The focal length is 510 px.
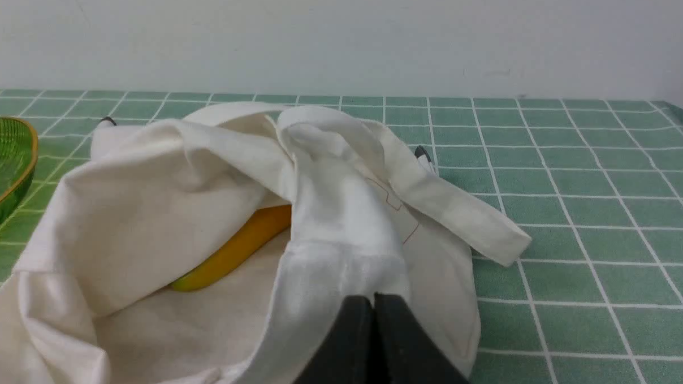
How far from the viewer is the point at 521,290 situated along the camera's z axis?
357 millimetres

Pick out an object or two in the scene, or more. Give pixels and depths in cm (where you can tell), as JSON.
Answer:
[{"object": "strap", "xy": [453, 214], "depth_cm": 34.7}, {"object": "bag", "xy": [154, 180]}]

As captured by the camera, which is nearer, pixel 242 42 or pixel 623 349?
pixel 623 349

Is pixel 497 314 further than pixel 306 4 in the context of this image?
No

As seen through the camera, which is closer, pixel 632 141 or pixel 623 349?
pixel 623 349

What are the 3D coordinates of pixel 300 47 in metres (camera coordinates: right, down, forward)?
(-0.045, -0.160, 0.568)

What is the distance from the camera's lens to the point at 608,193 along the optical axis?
1.486ft

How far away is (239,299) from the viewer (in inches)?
12.81

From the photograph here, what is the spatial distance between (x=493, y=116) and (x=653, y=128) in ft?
0.550

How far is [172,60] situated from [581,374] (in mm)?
515

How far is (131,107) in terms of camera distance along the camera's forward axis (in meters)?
0.594

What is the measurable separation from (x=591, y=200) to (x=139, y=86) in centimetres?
51.0

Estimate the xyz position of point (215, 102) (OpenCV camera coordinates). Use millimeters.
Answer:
(-147, -105, 603)

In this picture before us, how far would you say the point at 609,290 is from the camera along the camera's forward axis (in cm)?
35.8

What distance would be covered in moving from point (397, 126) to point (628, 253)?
250mm

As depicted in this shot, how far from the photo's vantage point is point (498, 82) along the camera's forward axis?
1.932 ft

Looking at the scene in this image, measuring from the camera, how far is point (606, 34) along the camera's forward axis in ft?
1.771

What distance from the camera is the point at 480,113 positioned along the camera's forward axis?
0.569 m
